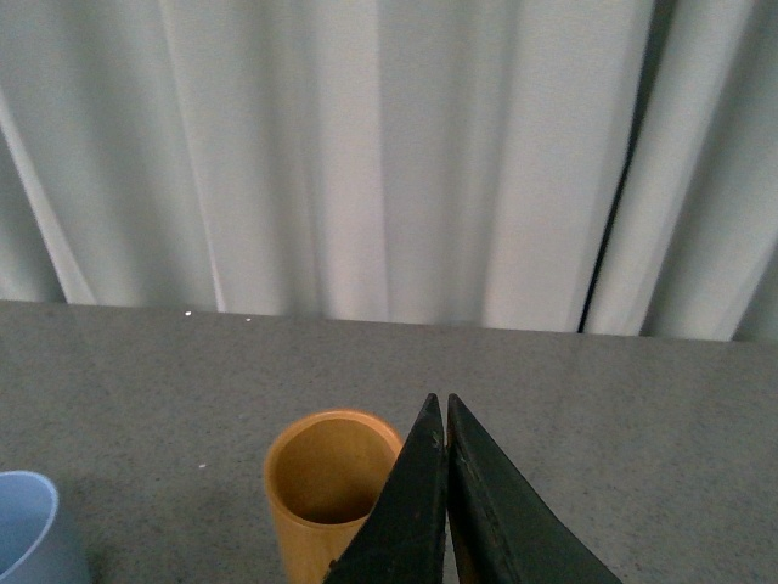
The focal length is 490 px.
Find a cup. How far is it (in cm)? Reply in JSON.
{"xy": [328, 465], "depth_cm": 31.3}
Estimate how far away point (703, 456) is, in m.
0.430
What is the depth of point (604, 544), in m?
0.360
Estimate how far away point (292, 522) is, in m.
0.238
